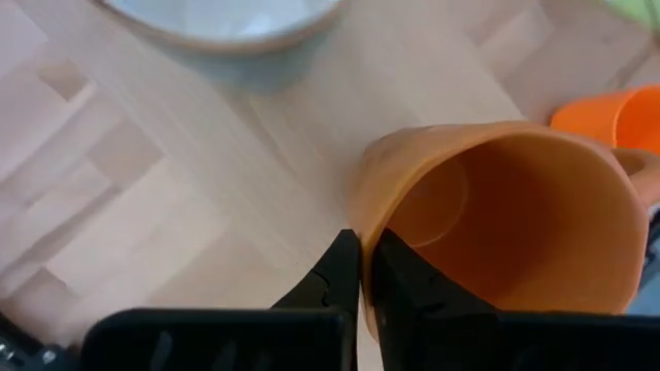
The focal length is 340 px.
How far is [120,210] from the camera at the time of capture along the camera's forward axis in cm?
33.3

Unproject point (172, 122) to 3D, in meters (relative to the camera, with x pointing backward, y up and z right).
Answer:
(-0.199, 0.040, -0.096)

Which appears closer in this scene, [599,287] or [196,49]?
[599,287]

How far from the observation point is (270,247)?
0.216 meters

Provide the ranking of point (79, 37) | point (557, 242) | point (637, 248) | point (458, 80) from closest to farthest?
1. point (637, 248)
2. point (557, 242)
3. point (79, 37)
4. point (458, 80)

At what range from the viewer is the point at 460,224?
6.83 inches

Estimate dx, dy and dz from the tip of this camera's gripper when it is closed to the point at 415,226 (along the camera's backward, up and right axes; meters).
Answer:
(-0.064, 0.000, 0.033)

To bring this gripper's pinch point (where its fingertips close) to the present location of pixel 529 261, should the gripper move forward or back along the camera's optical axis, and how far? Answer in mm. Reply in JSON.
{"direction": "forward", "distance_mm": 31}

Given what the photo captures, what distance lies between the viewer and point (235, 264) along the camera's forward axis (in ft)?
1.173

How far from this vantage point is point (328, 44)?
0.684 ft

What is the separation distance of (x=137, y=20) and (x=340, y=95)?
12.5 cm

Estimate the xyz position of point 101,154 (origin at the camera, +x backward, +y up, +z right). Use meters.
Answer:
(-0.325, 0.034, -0.228)

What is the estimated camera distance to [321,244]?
0.726 feet

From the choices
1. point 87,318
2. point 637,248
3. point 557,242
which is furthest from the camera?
point 87,318

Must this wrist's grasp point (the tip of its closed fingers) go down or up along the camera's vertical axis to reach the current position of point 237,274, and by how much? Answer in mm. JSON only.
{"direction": "down", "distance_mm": 73}

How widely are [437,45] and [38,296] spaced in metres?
0.428

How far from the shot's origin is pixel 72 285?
1.091ft

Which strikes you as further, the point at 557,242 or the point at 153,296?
the point at 153,296

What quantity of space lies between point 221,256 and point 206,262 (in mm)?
16

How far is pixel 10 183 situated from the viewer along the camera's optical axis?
31.5 cm

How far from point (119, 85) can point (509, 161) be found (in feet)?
0.694

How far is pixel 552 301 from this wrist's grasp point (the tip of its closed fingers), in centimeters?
7.8

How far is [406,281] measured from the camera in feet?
0.230

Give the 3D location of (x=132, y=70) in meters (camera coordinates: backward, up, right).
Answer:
(-0.192, 0.069, -0.116)

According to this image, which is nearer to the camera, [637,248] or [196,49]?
[637,248]

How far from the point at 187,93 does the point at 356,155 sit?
0.361 feet

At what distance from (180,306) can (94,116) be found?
0.210m
